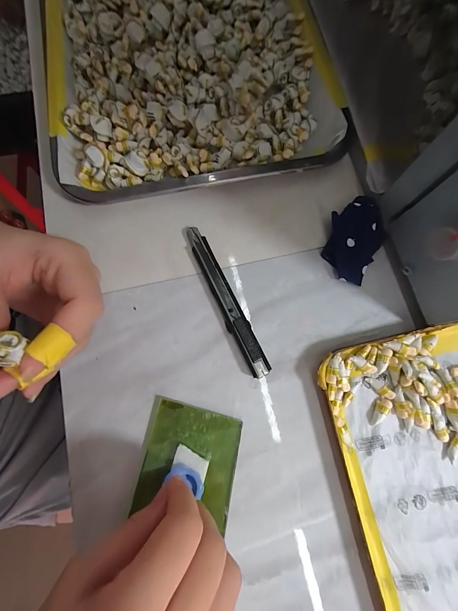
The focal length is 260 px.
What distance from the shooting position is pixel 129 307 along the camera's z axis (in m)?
0.218

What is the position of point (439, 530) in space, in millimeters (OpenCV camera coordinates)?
(145, 155, 182)

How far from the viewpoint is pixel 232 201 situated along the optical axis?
236 millimetres

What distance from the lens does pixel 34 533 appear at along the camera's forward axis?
106.9 cm

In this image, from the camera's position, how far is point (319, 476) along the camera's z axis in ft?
0.629

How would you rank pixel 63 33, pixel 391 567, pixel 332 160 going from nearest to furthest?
pixel 391 567 < pixel 332 160 < pixel 63 33

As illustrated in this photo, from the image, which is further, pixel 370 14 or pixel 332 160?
pixel 370 14

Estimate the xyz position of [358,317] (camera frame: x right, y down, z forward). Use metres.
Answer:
(0.107, 0.010, 0.218)

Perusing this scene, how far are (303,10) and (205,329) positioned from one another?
1.059ft

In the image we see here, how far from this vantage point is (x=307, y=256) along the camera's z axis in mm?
230

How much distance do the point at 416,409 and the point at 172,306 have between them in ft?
0.656

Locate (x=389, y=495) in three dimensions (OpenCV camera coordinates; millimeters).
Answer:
(114, 134, 187)

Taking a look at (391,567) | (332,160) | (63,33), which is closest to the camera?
(391,567)

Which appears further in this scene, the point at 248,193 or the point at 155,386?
the point at 248,193

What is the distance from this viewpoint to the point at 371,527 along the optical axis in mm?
183

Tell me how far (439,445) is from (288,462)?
0.112 metres

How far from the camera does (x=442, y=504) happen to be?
18.6 centimetres

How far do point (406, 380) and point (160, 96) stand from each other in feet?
1.008

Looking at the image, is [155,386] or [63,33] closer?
[155,386]

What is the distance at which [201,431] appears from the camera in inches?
7.66

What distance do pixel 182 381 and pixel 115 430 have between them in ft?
0.195

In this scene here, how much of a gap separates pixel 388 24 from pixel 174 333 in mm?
372

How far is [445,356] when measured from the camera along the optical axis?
0.207 meters
